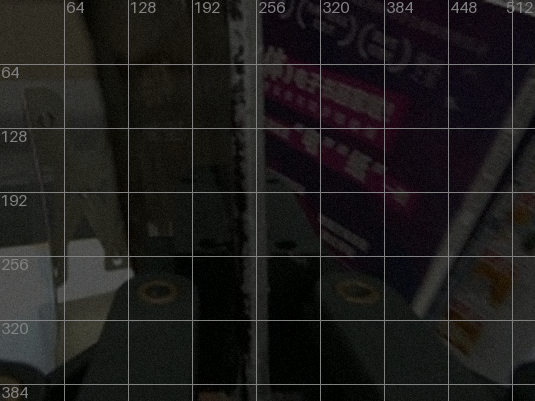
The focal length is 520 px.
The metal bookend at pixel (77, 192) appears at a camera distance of 33cm.
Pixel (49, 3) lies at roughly 133cm from the camera.
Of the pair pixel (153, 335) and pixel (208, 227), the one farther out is pixel (208, 227).
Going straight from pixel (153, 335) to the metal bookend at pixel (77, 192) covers 29cm.
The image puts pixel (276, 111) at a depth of 27cm.
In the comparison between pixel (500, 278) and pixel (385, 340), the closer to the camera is pixel (385, 340).
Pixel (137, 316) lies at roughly 7cm from the camera.
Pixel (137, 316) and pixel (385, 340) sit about 3cm from each other.
